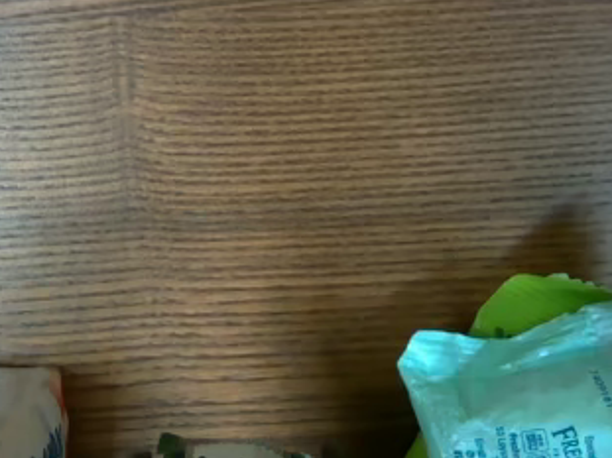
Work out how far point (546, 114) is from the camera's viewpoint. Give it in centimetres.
around 15.7cm

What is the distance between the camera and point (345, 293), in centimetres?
around 15.7cm

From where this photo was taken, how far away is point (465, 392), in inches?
around 5.0in

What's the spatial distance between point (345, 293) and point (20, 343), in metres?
around 0.081m

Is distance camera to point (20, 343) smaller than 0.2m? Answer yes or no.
yes

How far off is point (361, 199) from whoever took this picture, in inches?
around 6.1in

